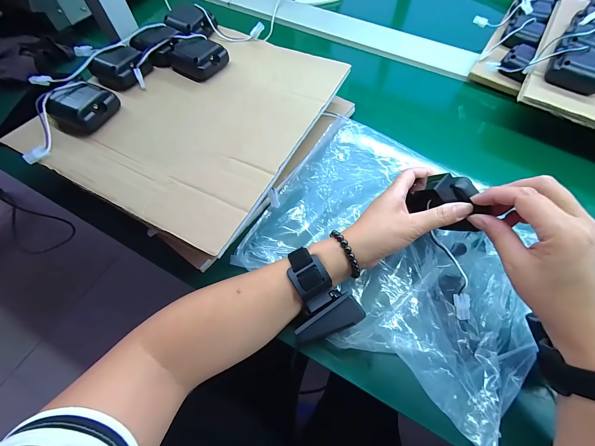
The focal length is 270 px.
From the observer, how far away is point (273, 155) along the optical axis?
328 millimetres

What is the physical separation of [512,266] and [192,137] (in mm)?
379

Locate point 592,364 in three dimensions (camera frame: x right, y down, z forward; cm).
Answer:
(21.1, 10.1, 19.2)

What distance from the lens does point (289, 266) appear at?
267mm

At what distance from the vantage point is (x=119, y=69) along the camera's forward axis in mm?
374

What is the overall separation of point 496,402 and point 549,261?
13.2 cm

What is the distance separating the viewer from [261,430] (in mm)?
391

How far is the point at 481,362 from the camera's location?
25.2cm

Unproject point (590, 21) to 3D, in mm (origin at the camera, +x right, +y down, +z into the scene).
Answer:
(458, -315, 421)

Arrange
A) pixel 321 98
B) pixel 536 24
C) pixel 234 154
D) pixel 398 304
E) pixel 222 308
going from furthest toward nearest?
1. pixel 536 24
2. pixel 321 98
3. pixel 234 154
4. pixel 398 304
5. pixel 222 308

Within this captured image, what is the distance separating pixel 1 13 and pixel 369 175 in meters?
0.742

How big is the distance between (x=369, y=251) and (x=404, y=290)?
0.080 meters

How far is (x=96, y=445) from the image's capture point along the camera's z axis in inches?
7.03

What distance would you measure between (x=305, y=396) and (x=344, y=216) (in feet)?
1.270

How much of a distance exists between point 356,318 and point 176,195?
0.773 feet

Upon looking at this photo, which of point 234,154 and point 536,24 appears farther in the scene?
point 536,24

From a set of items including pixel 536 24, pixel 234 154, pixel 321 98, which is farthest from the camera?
pixel 536 24

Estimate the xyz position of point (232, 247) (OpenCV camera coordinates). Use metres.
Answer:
(-0.082, 0.030, 0.338)

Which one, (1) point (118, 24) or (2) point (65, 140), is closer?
(2) point (65, 140)

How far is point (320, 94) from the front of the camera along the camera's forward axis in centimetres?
38.3

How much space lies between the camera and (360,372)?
0.921 ft

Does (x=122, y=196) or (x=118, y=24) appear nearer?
(x=122, y=196)

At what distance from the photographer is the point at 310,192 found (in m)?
0.356
